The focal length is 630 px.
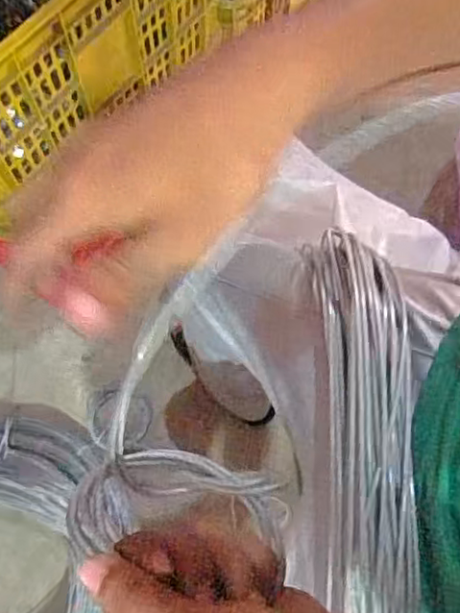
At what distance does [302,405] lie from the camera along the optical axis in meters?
0.563

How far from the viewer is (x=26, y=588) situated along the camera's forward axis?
1124 millimetres

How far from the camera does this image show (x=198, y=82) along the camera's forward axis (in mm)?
1070

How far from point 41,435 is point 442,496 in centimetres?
85.3

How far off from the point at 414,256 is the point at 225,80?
18.44 inches

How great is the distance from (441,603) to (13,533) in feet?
3.018

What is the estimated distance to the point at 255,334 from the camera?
1.937 ft

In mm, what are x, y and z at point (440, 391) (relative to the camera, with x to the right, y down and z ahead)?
(162, 66, 481)

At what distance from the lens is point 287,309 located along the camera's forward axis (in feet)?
1.966

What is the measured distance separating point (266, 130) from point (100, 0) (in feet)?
1.894

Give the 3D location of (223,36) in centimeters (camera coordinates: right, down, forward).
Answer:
(-1.1, -46.2, 109.1)

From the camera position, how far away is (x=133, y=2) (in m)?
0.824

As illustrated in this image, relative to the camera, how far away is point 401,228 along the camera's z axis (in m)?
1.131

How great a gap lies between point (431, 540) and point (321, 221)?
0.719 meters

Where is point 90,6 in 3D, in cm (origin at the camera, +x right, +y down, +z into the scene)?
(-16.9, -36.3, 76.9)

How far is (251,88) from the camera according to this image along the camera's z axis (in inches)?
47.08

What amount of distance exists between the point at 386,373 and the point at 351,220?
636 millimetres

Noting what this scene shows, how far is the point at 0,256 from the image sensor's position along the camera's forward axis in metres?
1.306
